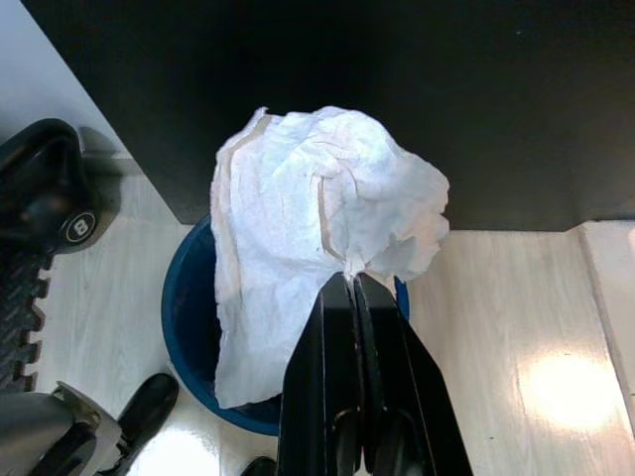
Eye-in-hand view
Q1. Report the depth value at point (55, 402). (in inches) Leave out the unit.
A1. 14.7

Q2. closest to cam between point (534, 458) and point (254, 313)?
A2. point (254, 313)

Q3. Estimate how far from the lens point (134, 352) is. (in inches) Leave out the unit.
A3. 27.9

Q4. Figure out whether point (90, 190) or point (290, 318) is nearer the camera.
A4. point (290, 318)

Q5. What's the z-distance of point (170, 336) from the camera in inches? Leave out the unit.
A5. 17.8

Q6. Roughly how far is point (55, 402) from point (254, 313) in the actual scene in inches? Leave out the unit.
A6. 13.5

